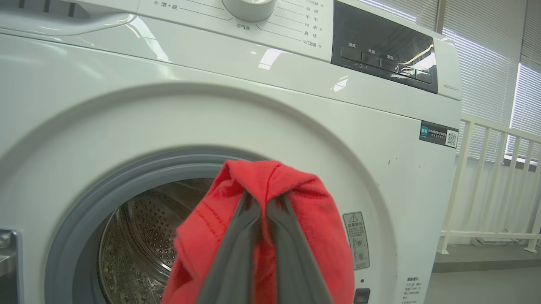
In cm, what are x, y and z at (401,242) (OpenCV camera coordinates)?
(16.0, 9.9, 25.0)

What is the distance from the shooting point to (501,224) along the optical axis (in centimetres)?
141.1

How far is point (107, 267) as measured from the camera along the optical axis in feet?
0.811

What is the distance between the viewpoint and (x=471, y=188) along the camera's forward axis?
1.329 metres

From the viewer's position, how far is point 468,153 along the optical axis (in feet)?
4.226

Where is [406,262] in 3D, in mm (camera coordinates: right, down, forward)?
(172, 127, 255)

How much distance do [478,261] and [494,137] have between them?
813 millimetres

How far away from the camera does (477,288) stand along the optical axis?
108.5 cm

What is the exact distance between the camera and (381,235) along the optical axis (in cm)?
24.9

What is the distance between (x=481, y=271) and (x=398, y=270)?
161.6 cm

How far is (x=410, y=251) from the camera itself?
253 millimetres

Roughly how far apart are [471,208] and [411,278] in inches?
63.30

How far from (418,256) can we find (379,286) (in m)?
0.062

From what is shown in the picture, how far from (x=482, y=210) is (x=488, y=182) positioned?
0.195 m

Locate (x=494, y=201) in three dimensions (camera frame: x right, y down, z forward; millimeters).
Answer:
(1571, 280, 1376)

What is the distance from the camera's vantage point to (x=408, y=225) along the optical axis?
24.8 cm

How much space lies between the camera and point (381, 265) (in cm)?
25.5
